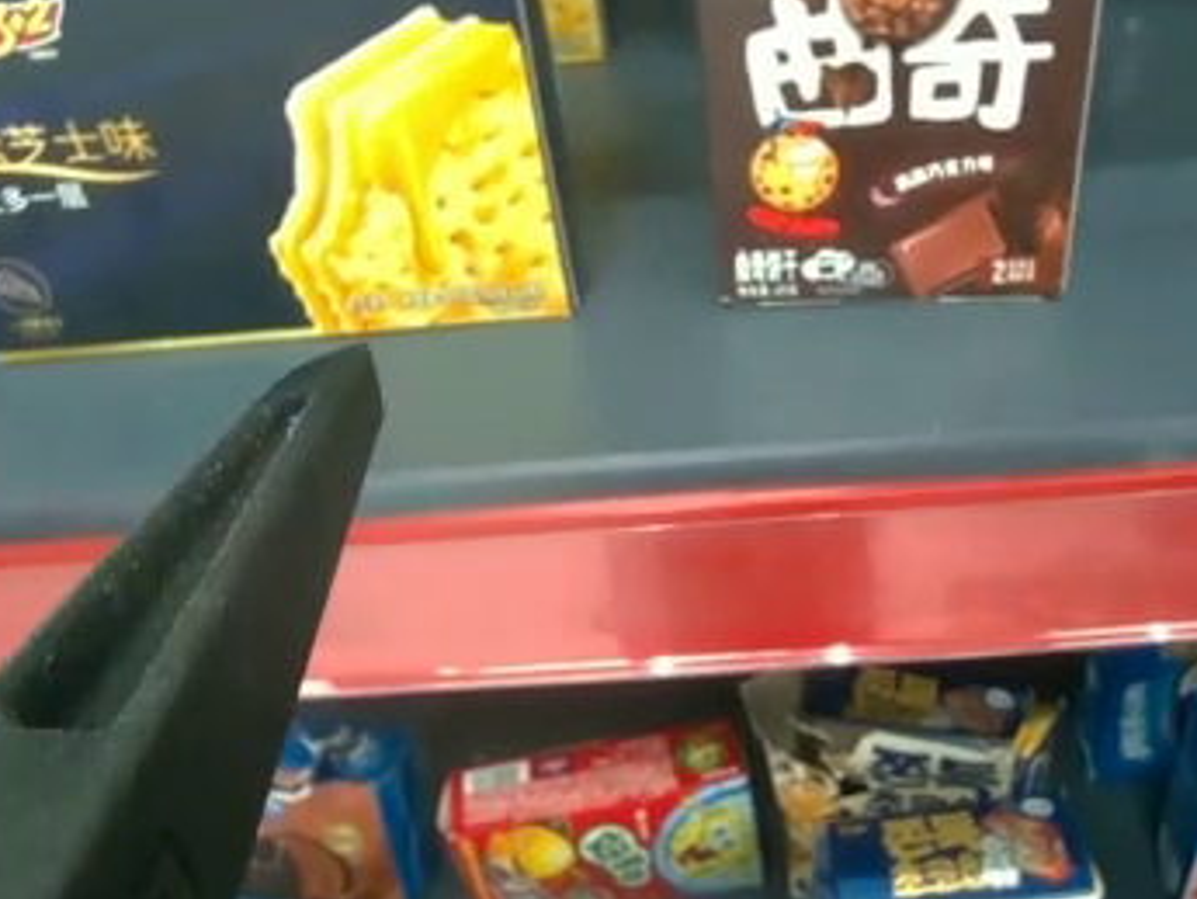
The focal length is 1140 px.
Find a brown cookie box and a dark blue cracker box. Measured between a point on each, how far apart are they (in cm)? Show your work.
Brown cookie box: pixel (910, 50), depth ≈ 26.2 cm
Dark blue cracker box: pixel (209, 119), depth ≈ 26.9 cm
Gap in the image plane ≈ 16.6 cm
Depth gap = 26.9 - 26.2 = 0.7 cm
Distance = √(gap in the image plane² + depth gap²) = √(16.6² + 0.7²) = 16.6 cm
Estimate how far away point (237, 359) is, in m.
0.305
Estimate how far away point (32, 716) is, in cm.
8.0
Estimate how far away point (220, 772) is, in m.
0.088
